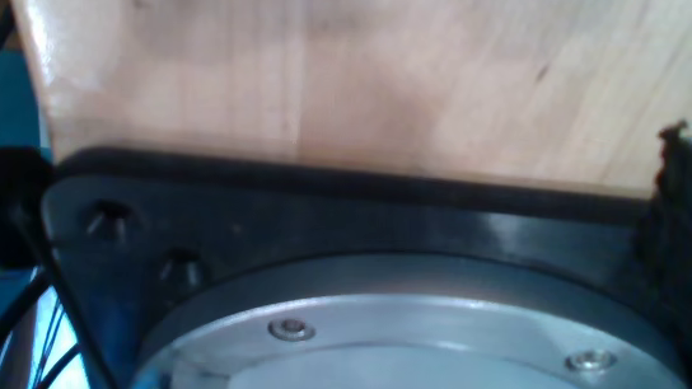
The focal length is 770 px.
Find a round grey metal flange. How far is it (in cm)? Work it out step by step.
Location: (442, 338)
Opposite edges: (146, 338), (663, 338)
Size in pixels = 663 − 146 = 517 px
Real size ≈ 9.5 cm
Depth = focal length × real size ÷ size in pixels = 770 × 9.5 ÷ 517 = 14.1 cm
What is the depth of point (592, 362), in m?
0.141
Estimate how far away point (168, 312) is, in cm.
14.7
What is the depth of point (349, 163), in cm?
13.1
